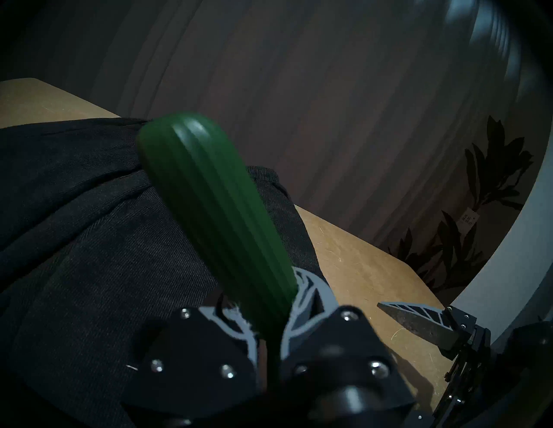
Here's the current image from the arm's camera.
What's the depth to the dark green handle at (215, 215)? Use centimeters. Its depth is about 6.8 cm.
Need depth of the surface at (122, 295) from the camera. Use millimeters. Looks like 115 mm.
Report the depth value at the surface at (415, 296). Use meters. 0.392 m.
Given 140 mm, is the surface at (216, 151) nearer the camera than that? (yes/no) yes
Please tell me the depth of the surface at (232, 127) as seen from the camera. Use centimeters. The camera is 102.0 cm from the surface at (232, 127).
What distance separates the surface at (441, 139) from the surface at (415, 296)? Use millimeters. Straight line: 1052 mm.
